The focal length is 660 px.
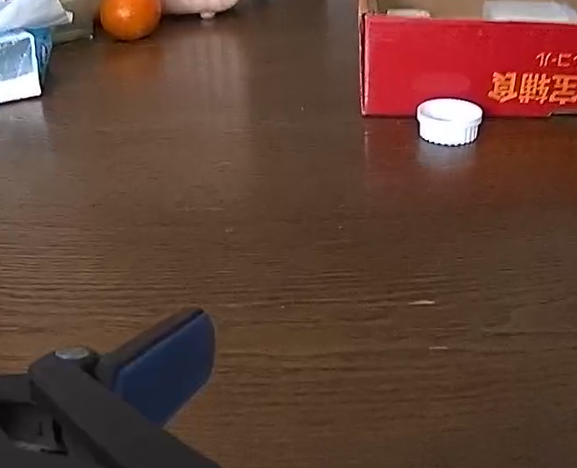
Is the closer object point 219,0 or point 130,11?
point 130,11

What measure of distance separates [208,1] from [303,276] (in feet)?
1.61

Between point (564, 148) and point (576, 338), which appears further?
point (564, 148)

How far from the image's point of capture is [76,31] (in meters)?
0.62

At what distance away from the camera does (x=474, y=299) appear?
0.26m

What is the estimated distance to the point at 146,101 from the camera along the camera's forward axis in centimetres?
46.8

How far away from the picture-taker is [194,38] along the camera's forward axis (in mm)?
618

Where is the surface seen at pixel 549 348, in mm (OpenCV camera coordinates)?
(94, 44, 225)

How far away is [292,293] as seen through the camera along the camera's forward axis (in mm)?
266

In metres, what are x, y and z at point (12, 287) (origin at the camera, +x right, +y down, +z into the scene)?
(-0.125, 0.026, 0.276)

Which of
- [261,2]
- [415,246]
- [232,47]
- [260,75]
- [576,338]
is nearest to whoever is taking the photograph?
[576,338]

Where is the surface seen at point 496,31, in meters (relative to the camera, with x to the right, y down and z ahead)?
(0.128, -0.126, 0.380)

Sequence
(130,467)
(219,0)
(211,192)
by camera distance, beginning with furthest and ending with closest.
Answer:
(219,0), (211,192), (130,467)

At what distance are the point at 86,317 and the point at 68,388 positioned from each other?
0.583 ft

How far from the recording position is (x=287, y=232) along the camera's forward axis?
12.07 inches

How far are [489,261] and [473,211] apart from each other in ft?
0.14

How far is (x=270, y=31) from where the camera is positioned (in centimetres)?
63.5

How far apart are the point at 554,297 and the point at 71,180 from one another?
26.5 centimetres

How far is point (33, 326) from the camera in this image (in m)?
0.25

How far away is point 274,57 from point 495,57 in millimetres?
222

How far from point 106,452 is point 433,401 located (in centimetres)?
15.5

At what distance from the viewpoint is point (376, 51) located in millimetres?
398

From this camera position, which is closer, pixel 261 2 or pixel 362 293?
pixel 362 293
